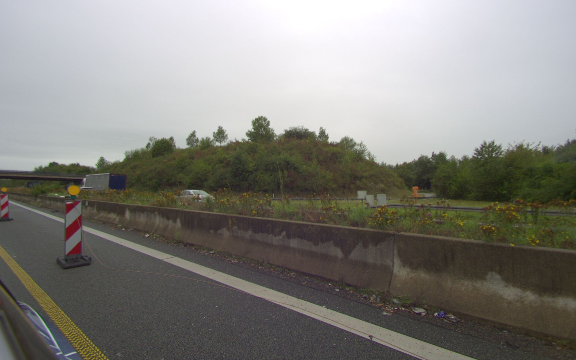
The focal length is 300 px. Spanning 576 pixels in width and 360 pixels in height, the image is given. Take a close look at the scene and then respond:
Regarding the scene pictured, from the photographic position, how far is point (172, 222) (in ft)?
27.2

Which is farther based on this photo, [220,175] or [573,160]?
[220,175]

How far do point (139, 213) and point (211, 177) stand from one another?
51292 millimetres

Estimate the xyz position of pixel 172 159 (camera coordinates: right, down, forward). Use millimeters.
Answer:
(-29335, -5145, 79302)

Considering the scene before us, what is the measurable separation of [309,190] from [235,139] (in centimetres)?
2876

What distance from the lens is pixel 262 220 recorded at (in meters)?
5.78

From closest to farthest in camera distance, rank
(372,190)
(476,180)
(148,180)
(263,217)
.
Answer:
(263,217) < (476,180) < (372,190) < (148,180)

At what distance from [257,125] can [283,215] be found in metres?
71.7

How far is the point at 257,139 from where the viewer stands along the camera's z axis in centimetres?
7489

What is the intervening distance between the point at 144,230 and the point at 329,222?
6.51 meters

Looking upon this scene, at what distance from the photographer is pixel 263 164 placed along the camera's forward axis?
5860 centimetres

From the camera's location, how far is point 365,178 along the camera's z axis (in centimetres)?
6551

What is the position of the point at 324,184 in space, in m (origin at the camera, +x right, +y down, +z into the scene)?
(7.91, 1.07, 57.85)

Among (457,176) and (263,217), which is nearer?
(263,217)

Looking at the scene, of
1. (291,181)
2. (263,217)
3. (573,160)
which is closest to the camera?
(263,217)

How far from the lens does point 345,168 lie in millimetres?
60249

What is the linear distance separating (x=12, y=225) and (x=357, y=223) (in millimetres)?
14125

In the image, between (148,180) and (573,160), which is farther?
(148,180)

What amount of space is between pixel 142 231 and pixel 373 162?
70.0 meters

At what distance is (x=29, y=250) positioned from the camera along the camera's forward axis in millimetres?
6988

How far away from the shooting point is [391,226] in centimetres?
587

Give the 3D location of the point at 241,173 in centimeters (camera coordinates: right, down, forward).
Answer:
(-811, -101, 5818)

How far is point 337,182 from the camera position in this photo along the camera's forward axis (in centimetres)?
6066
